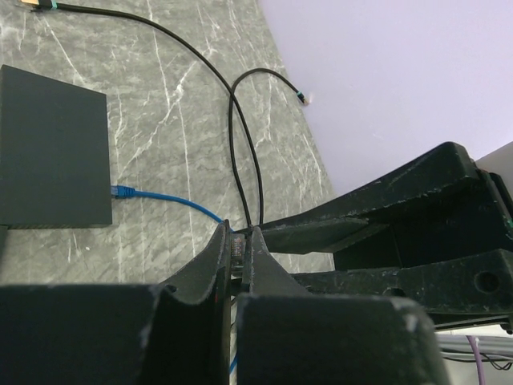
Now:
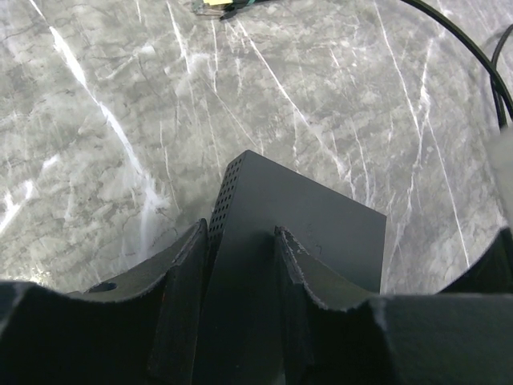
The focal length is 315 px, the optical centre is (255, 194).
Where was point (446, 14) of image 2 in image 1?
[210, 51]
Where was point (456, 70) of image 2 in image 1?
[211, 82]
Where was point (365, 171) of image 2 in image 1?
[120, 115]
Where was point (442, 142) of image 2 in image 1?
[186, 116]
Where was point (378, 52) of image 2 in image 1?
[149, 58]
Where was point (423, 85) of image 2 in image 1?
[180, 84]
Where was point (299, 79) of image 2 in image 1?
[83, 58]
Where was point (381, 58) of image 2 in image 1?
[150, 62]
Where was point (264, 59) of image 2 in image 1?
[59, 42]
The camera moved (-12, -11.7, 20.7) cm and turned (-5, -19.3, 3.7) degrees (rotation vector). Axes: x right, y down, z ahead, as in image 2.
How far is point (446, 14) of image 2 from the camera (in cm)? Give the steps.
Same point in image 1: (210, 51)
Lens distortion: small
With the camera's turn undone = (210, 51) rotated by (5, 19.3, -3.7) degrees = (307, 15)
Shift in x = 307 - 446 = -139 px
Pixels from centre = 307 - 255 = 52 px
Depth = (focal length × move right - pixels from centre × move ahead) / shift = (315 × (-12) - 52 × 20.7) / (-139) = (-3780 - 1076.4) / (-139) = -4856.4 / (-139) = 34.9 cm
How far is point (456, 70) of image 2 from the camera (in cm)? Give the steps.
Same point in image 1: (211, 82)
Lens distortion: small
With the camera's turn undone = (211, 82) rotated by (5, 19.3, -3.7) degrees = (310, 49)
Shift in x = 310 - 456 = -146 px
Pixels from centre = 310 - 255 = 55 px
Depth = (focal length × move right - pixels from centre × move ahead) / shift = (315 × (-12) - 55 × 20.7) / (-146) = (-3780 - 1138.5) / (-146) = -4918.5 / (-146) = 33.7 cm
